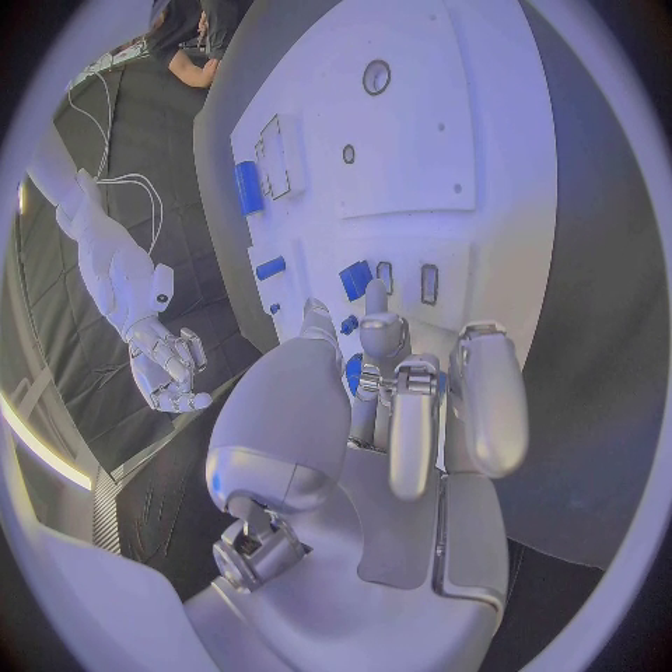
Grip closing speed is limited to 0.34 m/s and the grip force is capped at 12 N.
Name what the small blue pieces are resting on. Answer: The white board.
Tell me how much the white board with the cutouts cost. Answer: Can't tell from the photo.
Let me know the depth of the blue peg near column 357, row 277. Use cm. Return JSON. Answer: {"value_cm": 14.7}
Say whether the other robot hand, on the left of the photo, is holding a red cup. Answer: No, that hand isn't holding a red cup.
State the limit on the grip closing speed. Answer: 0.34 m/s
